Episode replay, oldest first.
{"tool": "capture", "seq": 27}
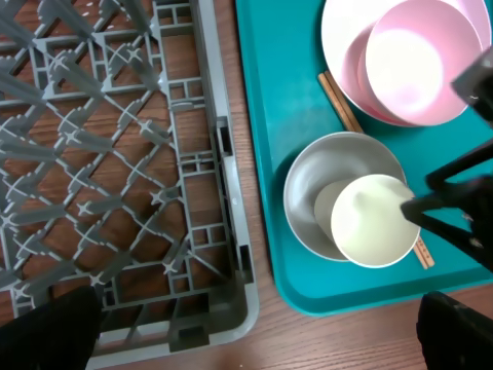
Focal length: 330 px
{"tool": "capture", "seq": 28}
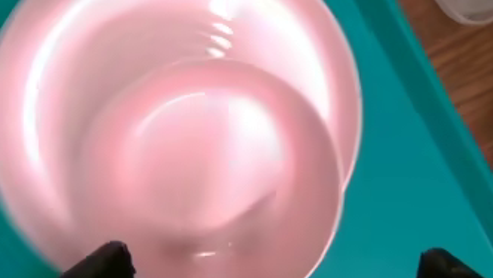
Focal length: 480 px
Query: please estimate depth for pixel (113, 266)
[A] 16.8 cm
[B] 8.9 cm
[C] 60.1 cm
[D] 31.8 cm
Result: B
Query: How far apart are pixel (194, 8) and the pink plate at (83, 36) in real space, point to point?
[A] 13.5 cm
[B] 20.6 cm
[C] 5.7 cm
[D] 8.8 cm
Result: C
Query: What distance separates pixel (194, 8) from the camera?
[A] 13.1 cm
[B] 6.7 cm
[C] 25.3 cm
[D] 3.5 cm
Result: C
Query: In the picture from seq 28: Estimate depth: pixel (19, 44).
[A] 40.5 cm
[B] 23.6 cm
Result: B
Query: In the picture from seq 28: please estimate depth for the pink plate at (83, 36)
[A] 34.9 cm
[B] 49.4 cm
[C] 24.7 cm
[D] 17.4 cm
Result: C
